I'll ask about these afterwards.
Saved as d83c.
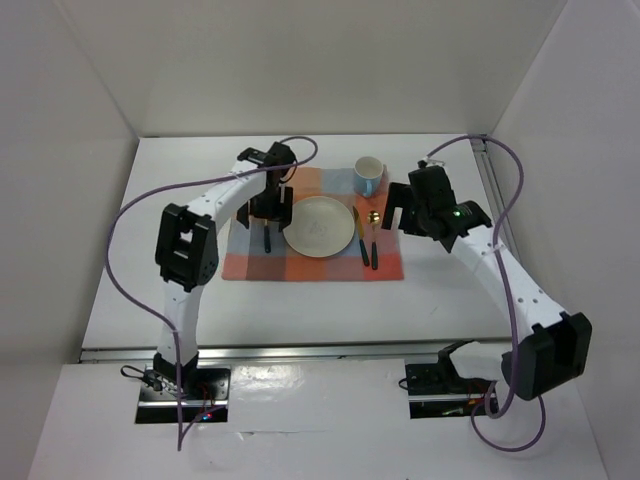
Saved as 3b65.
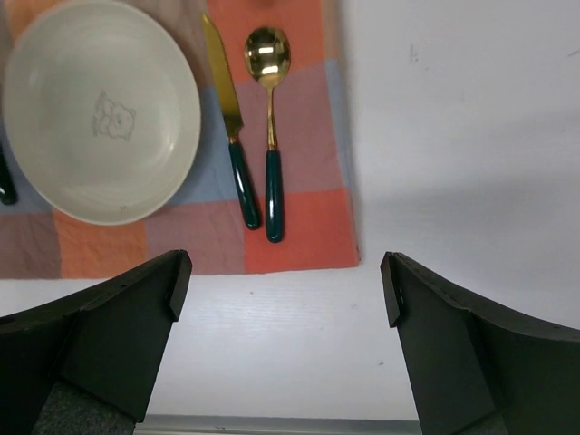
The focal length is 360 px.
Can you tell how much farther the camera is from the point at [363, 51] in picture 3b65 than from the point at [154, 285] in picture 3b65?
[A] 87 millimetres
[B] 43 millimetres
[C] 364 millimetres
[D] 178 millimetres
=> D
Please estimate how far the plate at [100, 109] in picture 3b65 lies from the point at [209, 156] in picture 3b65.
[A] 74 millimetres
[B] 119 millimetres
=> B
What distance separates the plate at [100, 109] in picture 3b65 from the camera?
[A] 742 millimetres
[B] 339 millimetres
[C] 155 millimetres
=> B
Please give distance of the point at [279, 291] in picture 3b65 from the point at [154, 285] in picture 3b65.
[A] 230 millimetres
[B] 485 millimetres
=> A
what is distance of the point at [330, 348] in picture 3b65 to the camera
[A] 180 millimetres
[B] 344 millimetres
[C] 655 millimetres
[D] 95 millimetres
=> B
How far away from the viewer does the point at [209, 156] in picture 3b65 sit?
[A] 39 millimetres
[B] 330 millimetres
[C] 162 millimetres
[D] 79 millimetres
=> B
